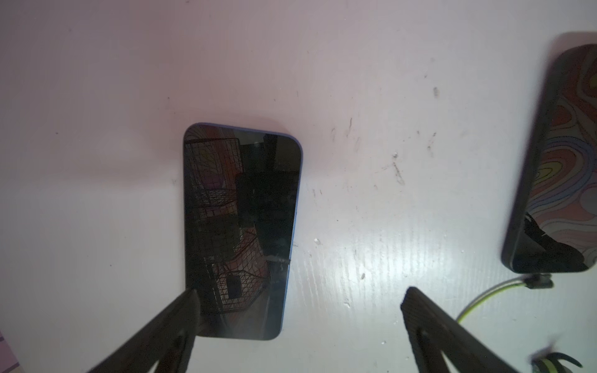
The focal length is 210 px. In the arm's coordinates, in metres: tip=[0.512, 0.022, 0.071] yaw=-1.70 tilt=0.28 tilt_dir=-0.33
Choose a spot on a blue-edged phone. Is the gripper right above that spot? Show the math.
Blue-edged phone: at (240, 226)
Spot straight below the gripper: (295, 246)
Error right in the picture ≈ -0.035 m
Error up in the picture ≈ 0.017 m
Picture right, in the arm's axes = (cos(yaw), sin(yaw)) = (cos(-1.70), sin(-1.70)) = (-0.129, -0.992)
Picture up, in the arm's axes = (-sin(yaw), cos(yaw)) = (0.992, -0.129)
Move = error right × picture right + error up × picture up = -0.035 × (-0.129, -0.992) + 0.017 × (0.992, -0.129) = (0.021, 0.033) m
Target = tip + move = (0.512, 0.022) + (0.021, 0.033) = (0.533, 0.055) m
Distance to move = √(0.021² + 0.033²) = 0.039 m
Lined up (within 0.02 m)? 0.039 ≥ 0.02, so no
